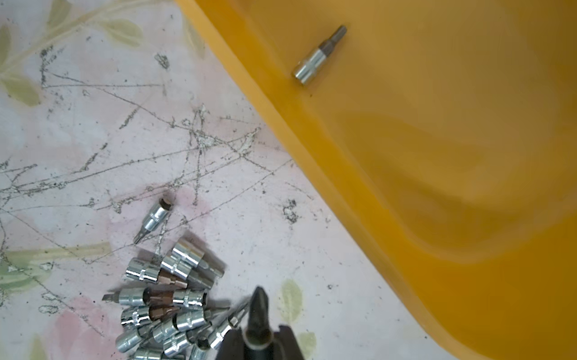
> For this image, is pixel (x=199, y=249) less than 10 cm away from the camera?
no
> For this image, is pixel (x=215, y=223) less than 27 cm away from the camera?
yes
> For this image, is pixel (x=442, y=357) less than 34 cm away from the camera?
yes
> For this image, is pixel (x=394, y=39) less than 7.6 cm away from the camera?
no
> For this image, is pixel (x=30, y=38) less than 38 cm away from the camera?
yes
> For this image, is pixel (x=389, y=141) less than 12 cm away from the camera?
no
